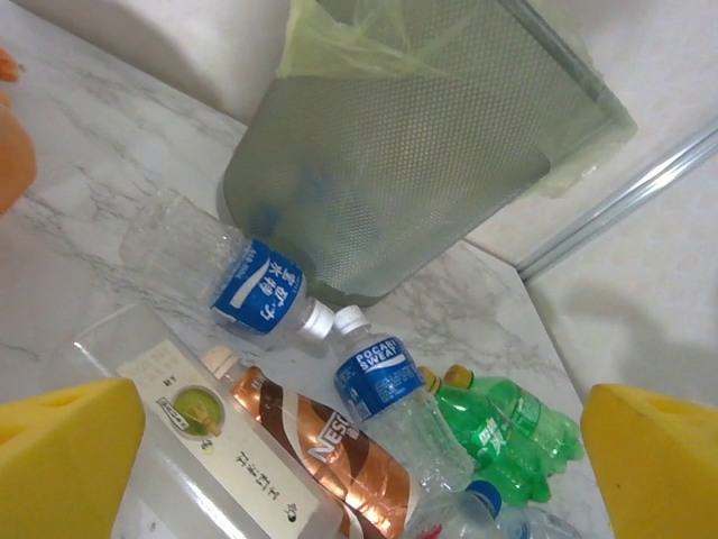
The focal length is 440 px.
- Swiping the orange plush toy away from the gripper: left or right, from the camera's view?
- left
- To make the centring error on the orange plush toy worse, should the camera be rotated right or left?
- right
